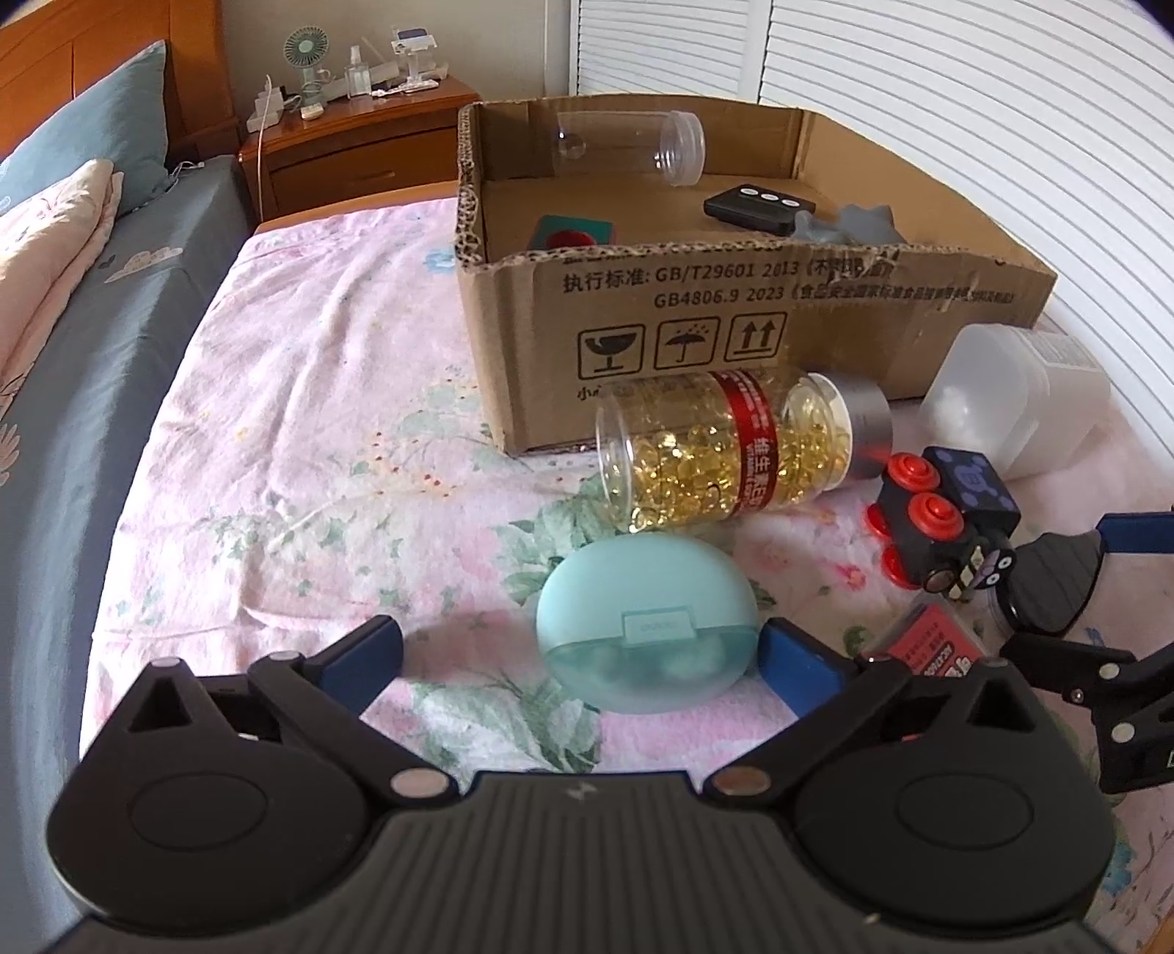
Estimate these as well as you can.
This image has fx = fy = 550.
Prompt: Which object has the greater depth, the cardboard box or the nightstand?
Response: the nightstand

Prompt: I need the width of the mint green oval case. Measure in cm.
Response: around 5.6 cm

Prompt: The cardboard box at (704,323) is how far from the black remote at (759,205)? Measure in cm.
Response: around 17.8 cm

